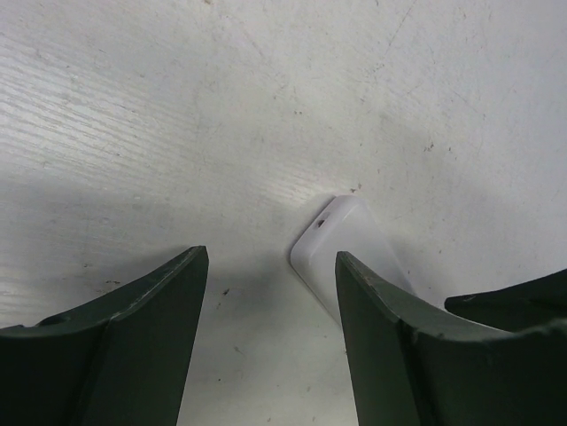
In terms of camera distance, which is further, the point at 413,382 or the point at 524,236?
the point at 524,236

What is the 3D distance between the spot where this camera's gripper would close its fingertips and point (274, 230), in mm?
35

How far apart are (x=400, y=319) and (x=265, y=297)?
116 millimetres

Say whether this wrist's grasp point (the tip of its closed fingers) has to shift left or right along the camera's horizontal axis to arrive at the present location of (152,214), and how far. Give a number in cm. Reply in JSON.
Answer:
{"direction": "left", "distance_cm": 5.0}

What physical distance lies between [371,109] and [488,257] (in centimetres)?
19.6

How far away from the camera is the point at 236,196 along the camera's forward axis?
169 mm

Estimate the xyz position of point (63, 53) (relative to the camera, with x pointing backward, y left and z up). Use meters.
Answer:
(-0.125, 0.079, 0.059)

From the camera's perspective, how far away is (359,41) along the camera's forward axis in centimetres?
20.4

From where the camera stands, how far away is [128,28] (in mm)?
136

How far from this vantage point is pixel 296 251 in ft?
0.60

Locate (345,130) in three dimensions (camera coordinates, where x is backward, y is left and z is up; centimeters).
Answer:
(-20.4, -3.7, 5.0)

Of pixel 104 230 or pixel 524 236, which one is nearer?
pixel 104 230

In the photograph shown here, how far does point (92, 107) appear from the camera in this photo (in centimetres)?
13.2

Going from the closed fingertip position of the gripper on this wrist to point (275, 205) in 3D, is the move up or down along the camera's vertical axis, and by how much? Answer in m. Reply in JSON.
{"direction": "up", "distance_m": 0.023}

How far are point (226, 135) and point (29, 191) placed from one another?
0.266 ft

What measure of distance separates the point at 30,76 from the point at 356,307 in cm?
13.6

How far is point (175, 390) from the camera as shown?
0.11 m

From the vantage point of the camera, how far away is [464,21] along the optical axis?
26.1cm

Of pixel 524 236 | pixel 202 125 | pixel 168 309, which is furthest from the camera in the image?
pixel 524 236

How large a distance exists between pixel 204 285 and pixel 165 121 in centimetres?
7.1

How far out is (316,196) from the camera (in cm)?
19.7

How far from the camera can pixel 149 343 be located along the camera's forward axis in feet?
0.29

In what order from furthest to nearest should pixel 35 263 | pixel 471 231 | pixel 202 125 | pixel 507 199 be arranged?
1. pixel 507 199
2. pixel 471 231
3. pixel 202 125
4. pixel 35 263

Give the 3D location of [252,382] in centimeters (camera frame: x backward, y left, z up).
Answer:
(-18.5, 1.5, -8.8)

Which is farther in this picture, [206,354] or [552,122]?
[552,122]

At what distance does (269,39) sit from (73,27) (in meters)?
0.09

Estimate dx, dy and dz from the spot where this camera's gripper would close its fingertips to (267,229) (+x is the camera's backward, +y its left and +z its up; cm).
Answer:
(-3.1, 0.2, 1.1)
